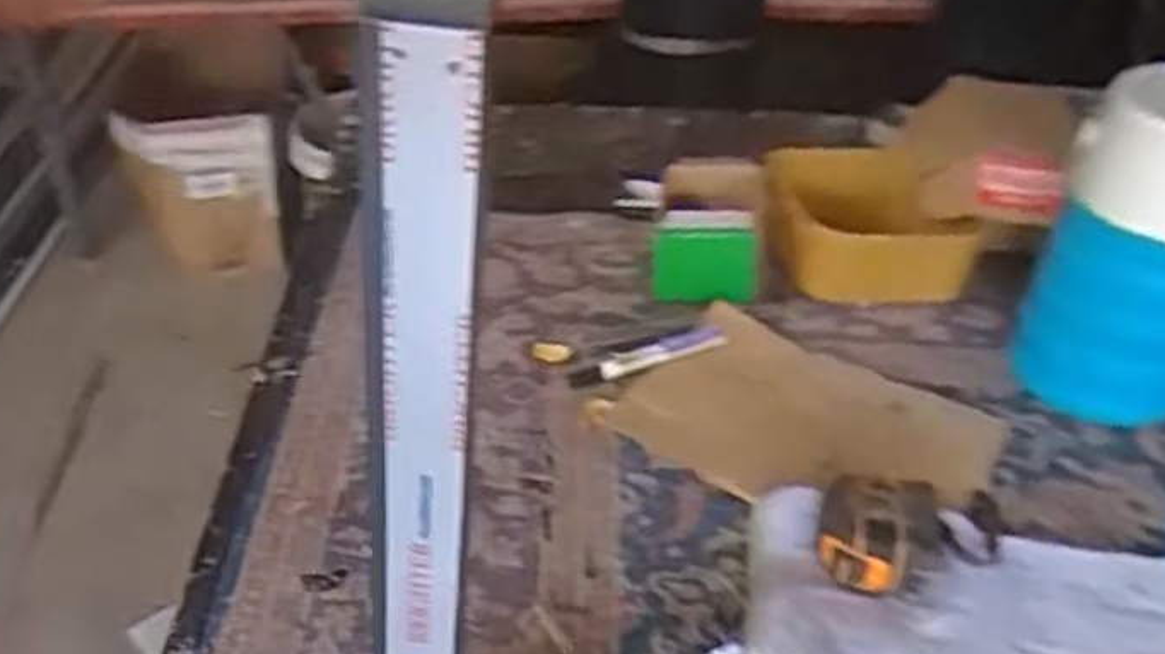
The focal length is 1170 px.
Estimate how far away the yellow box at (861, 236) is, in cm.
106.0
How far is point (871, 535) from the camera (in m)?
0.746
